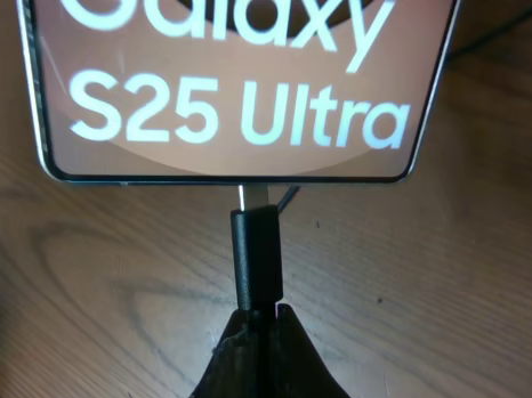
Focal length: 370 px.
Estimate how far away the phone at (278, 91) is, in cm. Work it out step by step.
Actual span ≈ 7.8 cm
Endpoints: (29, 91), (434, 91)
Apparent span = 434 − 29 = 405 px
Depth = focal length × actual span ÷ apparent span = 370 × 7.8 ÷ 405 = 7.1 cm
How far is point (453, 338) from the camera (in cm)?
22.6
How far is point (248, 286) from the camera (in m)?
0.085
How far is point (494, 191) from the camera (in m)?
0.226
